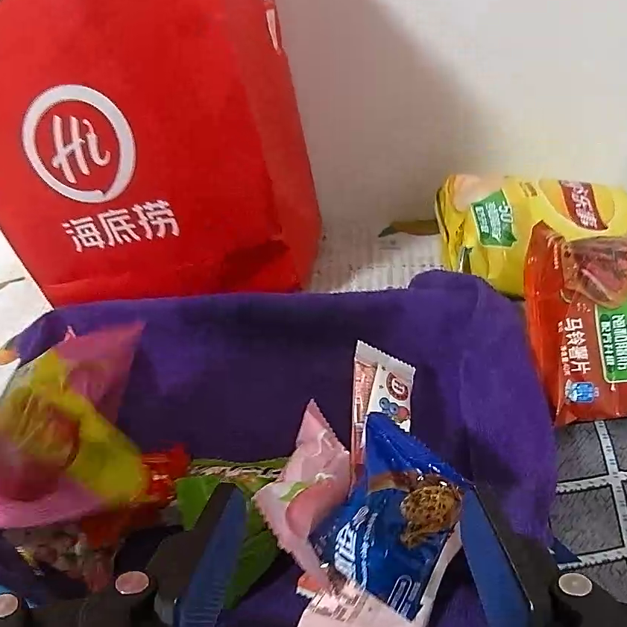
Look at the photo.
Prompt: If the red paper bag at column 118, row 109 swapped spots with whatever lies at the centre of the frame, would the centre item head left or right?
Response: left

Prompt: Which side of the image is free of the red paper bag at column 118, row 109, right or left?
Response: right

